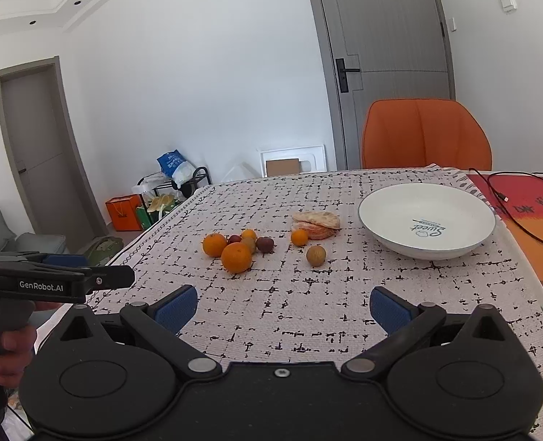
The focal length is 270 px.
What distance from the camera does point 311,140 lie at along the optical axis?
1.808 meters

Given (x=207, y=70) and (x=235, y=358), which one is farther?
(x=207, y=70)

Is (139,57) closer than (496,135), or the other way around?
(496,135)

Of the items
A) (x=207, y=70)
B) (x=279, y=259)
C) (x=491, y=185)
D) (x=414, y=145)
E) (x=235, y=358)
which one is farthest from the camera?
(x=207, y=70)

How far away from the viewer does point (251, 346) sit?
24.5cm

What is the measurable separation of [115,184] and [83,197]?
40.6cm

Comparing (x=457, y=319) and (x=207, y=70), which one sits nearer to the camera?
(x=457, y=319)

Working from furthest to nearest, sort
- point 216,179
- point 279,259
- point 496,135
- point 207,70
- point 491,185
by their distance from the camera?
point 216,179
point 207,70
point 496,135
point 491,185
point 279,259

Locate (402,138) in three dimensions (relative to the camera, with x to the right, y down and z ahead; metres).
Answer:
(0.428, -0.273, 0.785)

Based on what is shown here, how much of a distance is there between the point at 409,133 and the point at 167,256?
809mm

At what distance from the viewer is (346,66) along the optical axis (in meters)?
1.499

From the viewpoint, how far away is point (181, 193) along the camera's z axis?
211.8cm

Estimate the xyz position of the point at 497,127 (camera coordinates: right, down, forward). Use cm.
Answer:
(109.7, -46.3, 91.1)

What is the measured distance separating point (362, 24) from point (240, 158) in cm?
132.5

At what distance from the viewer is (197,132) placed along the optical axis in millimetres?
1995

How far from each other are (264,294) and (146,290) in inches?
6.97

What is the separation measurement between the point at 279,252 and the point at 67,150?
9.234 ft

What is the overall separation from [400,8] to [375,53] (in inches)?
15.82

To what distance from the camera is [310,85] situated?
5.347 ft

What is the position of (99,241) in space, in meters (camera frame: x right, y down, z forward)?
(-1.797, 0.216, 2.403)

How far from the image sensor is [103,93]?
6.600ft

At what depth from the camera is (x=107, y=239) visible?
2.411 m

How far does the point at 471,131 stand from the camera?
688 mm
